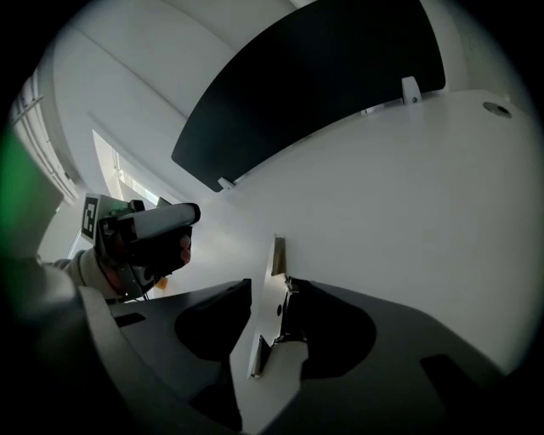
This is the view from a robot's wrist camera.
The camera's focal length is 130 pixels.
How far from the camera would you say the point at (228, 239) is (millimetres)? The point at (228, 239) sits about 316 millimetres away.
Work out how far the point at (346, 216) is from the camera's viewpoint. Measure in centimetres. Depth: 15.2 centimetres.
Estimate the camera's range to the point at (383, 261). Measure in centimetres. Maybe 10.2 centimetres.
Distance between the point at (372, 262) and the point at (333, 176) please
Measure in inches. My estimate is 5.7 inches.
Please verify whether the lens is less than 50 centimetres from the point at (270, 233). Yes
